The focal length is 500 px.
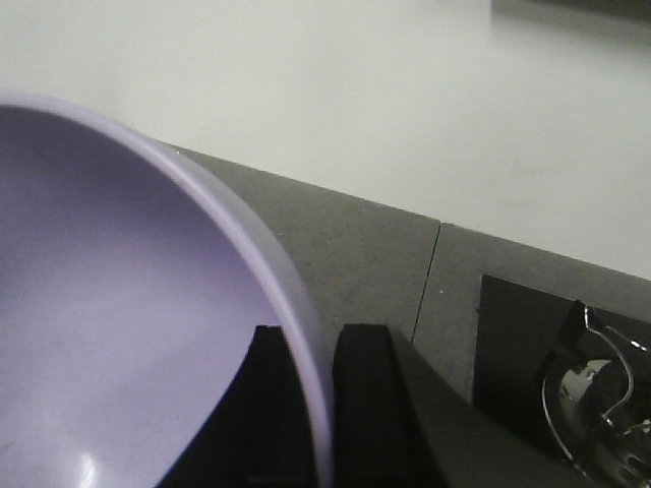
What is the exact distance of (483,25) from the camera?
570 mm

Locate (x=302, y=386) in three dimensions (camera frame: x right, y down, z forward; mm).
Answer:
(-4, 28, 88)

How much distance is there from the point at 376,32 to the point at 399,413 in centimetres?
58.8

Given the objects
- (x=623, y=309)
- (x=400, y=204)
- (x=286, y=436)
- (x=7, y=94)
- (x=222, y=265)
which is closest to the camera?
(x=286, y=436)

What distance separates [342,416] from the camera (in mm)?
83

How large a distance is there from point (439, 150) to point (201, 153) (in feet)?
1.164

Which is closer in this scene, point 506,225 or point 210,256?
point 210,256

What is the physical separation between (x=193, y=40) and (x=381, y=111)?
273mm

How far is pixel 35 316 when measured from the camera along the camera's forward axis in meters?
0.155

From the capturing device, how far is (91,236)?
146 mm

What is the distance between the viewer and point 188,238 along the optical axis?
13.6cm

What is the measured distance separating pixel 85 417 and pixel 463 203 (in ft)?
1.930

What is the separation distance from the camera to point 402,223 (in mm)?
678

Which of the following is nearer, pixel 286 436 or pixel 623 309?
pixel 286 436

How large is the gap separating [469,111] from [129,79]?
1.595 feet

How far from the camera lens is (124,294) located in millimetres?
154

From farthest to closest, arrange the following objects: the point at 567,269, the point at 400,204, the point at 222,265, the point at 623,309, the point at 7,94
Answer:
the point at 400,204 > the point at 567,269 > the point at 623,309 > the point at 222,265 > the point at 7,94

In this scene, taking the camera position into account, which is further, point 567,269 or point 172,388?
point 567,269

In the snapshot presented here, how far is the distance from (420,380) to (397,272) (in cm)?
49.9

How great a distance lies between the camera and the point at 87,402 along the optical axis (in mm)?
156

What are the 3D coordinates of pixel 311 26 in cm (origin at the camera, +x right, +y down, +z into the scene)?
(-1.8, -24.8, 62.6)

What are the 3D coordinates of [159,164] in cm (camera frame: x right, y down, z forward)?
(-3.0, -1.1, 9.1)

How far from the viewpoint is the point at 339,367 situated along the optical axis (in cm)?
9.6
